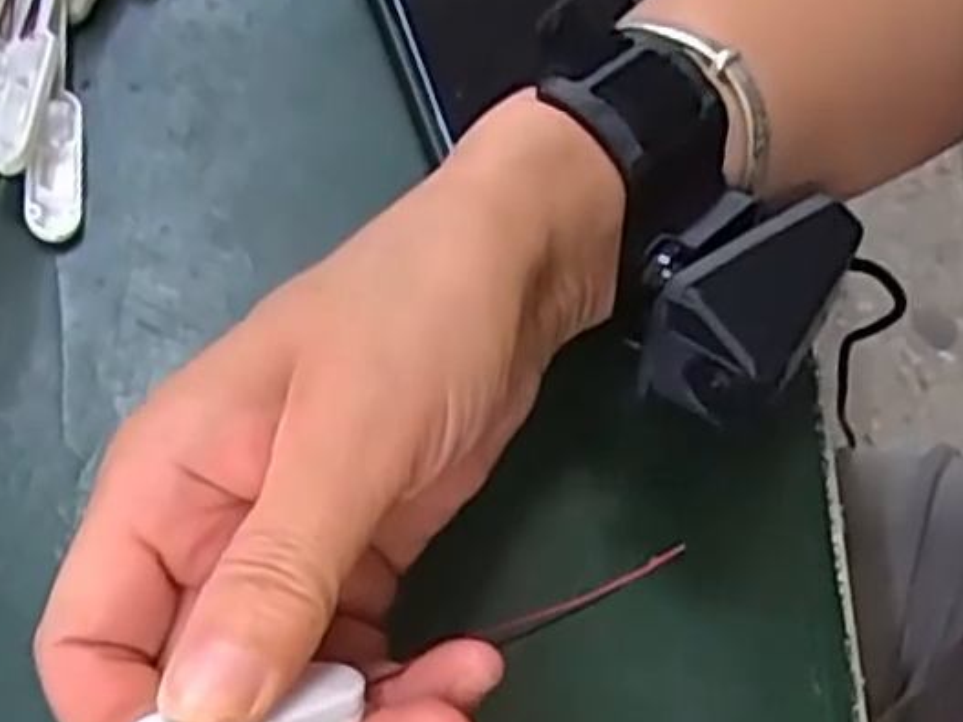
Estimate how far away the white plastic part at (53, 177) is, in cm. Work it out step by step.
Endpoints: (60, 89), (55, 246)
Physical span ≈ 4.2 cm
Span in the image = √((60 − 55)² + (246 − 89)²) = 157 px
Focal length ≈ 1240 px
Depth = focal length × physical span / span in the image = 1240 × 4.2 / 157 = 33.2 cm
